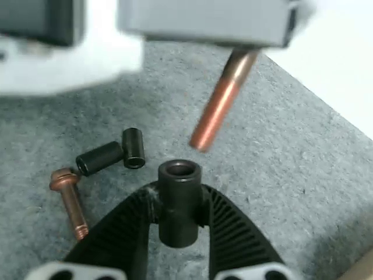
Measured from the camera, the black sleeve at pixel (178, 228) is 0.114 metres away.
Along the camera's viewing axis, the surface at (347, 204) is 0.293 metres out.
Of the surface at (331, 136) and the surface at (101, 130), the one farther from the camera is the surface at (331, 136).
The range from the camera to the surface at (188, 112) is 0.299 metres.
